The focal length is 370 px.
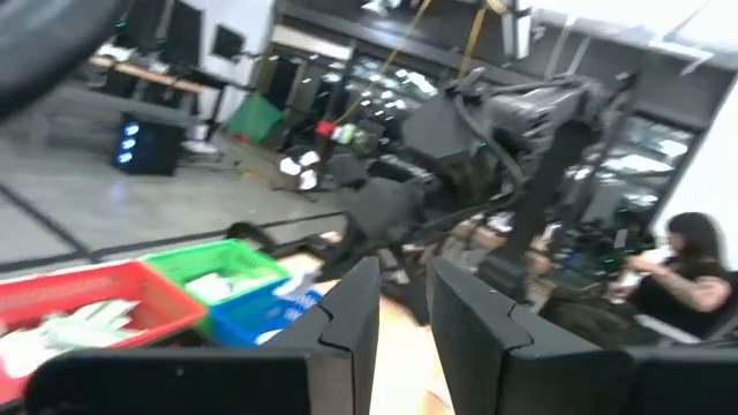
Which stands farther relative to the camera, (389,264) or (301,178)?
(301,178)

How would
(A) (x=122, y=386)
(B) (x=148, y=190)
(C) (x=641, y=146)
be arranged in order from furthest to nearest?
(C) (x=641, y=146), (B) (x=148, y=190), (A) (x=122, y=386)

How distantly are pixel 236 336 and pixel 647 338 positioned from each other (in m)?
1.962

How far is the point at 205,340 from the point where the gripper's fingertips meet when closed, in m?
0.296

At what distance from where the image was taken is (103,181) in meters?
2.791

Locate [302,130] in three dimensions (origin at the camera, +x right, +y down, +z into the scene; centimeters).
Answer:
(-83.2, -96.9, 452.2)

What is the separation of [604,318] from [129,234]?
2653mm

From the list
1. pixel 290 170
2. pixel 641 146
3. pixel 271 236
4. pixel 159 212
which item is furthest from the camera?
pixel 290 170

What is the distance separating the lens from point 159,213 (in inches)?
103.71

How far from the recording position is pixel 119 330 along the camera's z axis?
1.116 feet

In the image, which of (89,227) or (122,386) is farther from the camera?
(89,227)

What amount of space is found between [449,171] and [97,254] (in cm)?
219.1

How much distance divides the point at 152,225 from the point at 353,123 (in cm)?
253.0

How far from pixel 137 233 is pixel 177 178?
1338 millimetres

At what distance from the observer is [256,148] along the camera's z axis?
4.609m

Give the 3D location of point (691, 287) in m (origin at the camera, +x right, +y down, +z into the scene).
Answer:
(1.402, 0.336, 1.619)

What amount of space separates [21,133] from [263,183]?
209.2cm

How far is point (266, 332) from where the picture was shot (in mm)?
458

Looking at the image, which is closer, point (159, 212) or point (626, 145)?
point (159, 212)

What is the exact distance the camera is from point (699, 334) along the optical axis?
158.8 centimetres

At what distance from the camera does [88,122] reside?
3.276 meters

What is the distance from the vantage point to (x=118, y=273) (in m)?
0.380

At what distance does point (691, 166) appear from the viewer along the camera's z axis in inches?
121.90

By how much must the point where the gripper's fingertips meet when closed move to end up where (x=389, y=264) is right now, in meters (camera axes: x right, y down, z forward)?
(0.007, 0.032, 0.244)

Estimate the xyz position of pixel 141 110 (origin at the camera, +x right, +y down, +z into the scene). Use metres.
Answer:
(-1.943, -0.851, 3.126)

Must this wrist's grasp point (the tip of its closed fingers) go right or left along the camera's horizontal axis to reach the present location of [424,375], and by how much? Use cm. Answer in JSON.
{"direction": "right", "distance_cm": 6.2}

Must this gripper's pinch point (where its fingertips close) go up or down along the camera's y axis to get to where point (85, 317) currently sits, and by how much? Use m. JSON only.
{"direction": "down", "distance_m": 0.079}
